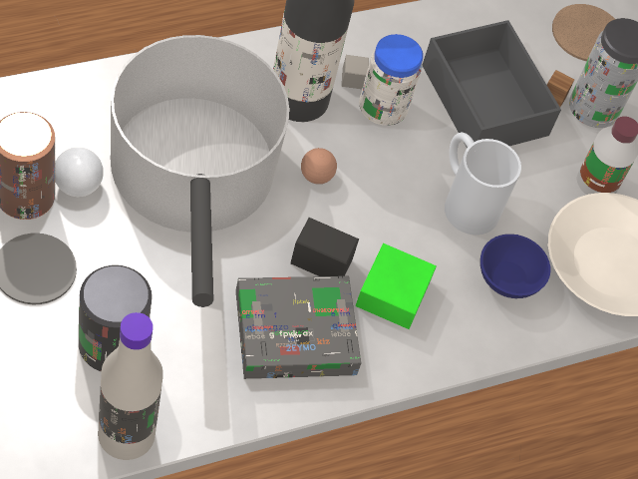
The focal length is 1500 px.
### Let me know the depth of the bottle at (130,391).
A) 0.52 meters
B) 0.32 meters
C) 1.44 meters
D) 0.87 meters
C

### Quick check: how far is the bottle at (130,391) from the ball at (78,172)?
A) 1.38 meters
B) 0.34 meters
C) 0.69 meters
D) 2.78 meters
B

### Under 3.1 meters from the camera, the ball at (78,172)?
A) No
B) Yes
B

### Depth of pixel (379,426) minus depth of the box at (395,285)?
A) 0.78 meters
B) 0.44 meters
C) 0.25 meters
A

